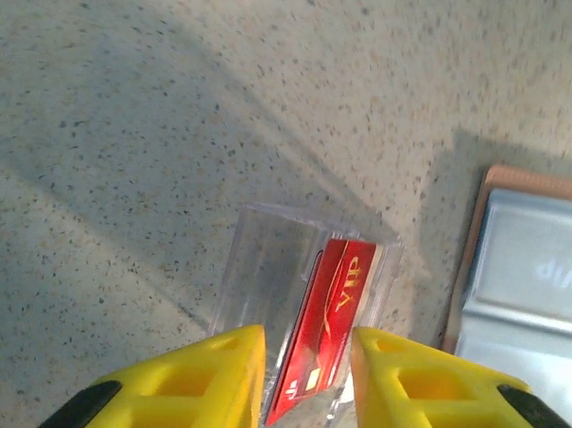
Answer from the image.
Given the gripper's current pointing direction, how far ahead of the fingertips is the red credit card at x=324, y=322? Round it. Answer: approximately 7 centimeters
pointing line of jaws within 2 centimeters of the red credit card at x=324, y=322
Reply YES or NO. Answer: NO
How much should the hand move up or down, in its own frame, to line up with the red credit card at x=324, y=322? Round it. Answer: down by 6 centimeters
